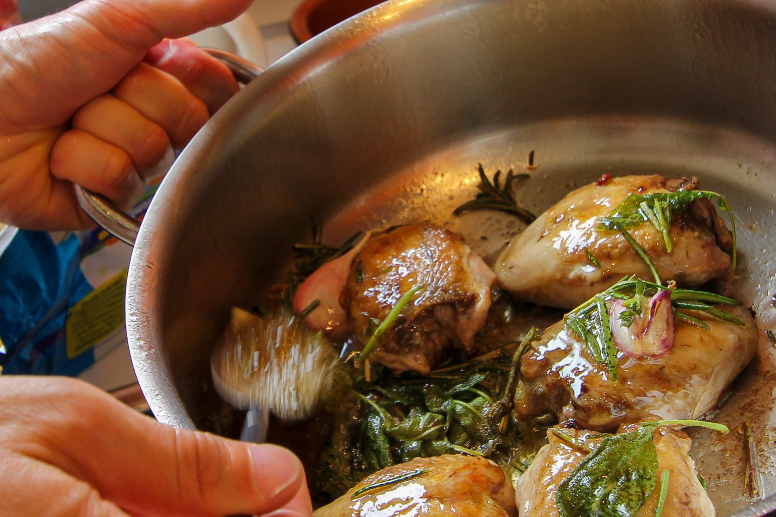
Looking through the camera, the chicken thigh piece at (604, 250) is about 26.3 inches away.
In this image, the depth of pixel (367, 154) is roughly 29.6 inches.
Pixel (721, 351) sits 24.8 inches from the camera.
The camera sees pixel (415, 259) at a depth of 26.7 inches.
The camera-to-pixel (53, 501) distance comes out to 18.2 inches.
